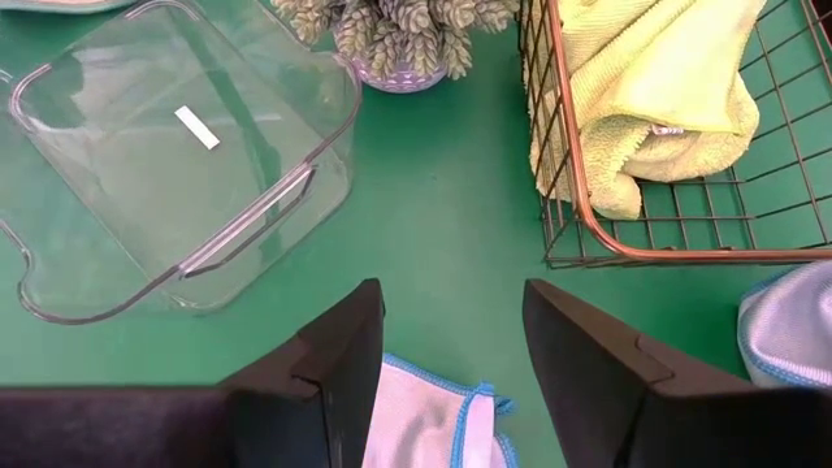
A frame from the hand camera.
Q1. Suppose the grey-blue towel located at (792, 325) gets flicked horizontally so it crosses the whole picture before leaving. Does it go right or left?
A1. left

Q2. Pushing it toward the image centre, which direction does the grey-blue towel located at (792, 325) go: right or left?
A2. left

